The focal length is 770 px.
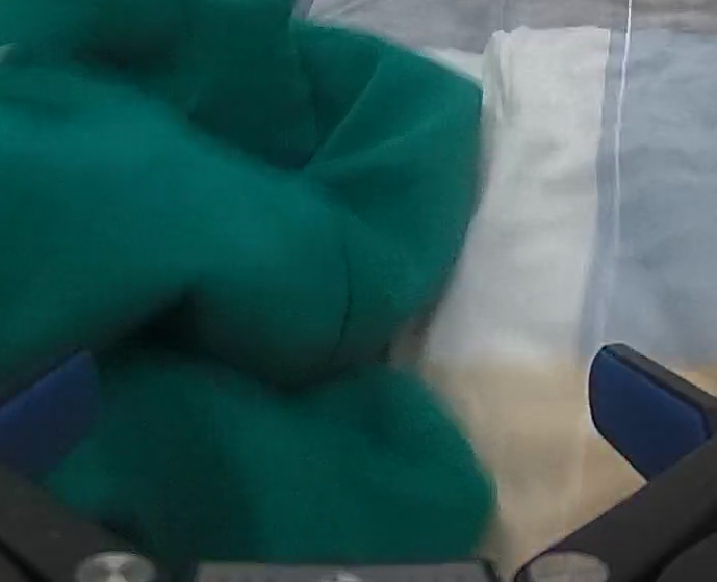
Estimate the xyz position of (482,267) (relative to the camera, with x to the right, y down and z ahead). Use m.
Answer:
(0.041, -0.007, 0.255)

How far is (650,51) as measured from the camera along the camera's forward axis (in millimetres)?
295

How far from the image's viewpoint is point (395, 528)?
0.174 meters

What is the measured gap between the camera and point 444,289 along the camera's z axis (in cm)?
25.1

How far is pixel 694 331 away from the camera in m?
0.215

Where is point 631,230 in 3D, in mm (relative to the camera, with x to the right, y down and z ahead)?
(90, -19, 246)

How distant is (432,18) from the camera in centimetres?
36.6

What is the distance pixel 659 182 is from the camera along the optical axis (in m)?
0.254

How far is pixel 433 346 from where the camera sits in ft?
0.780

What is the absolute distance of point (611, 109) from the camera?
0.283 meters

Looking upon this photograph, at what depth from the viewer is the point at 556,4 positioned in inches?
13.31

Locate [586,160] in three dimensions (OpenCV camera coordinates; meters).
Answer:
(0.083, -0.046, 0.272)
